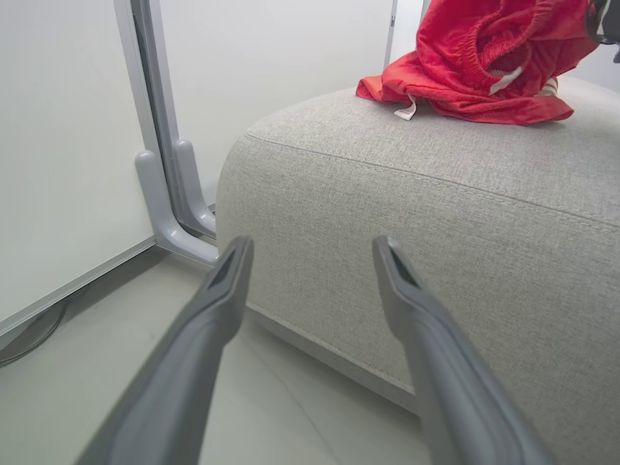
**Which has the lower depth value, the spot at pixel (81, 347) or the small white tag at (406, 113)?**
the small white tag at (406, 113)

**Is the seat at (490, 212) more than 10 cm from where the picture was taken?**
yes

**Estimate the real-world distance between the seat at (490, 212) and the clothing at (477, 64).**
about 14.1 cm

**How much farther into the scene does the spot at pixel (110, 193) lie than the spot at pixel (202, 346)?**
about 44.4 cm

**Which has the lower depth value, the spot at pixel (179, 330) or the spot at pixel (523, 238)?**
the spot at pixel (179, 330)

**For my depth test, please say which of the spot at pixel (468, 299) and the spot at pixel (163, 378) is the farther object.**
the spot at pixel (468, 299)

**Is the clothing at (477, 64) less than 10 cm from the camera?**
no

**Measure the straight-line distance from the spot at pixel (468, 299) to the small white tag at (406, 113).**
about 18.5 cm

